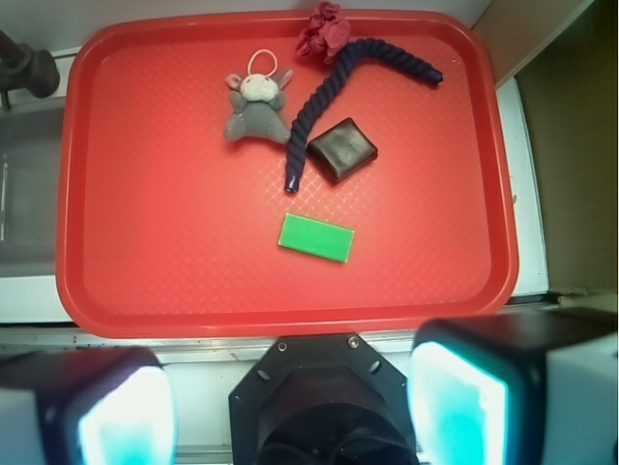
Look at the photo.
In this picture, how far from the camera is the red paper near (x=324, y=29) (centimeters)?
Approx. 27.1 cm.
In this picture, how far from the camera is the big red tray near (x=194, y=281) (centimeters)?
Approx. 28.2 cm.
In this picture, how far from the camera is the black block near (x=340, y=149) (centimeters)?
Approx. 27.4 cm.
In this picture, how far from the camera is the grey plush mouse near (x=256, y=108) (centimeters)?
Approx. 26.8 cm.
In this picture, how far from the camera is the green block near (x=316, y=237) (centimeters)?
Approx. 27.9 cm.
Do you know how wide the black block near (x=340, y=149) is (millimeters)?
Approx. 42 mm.
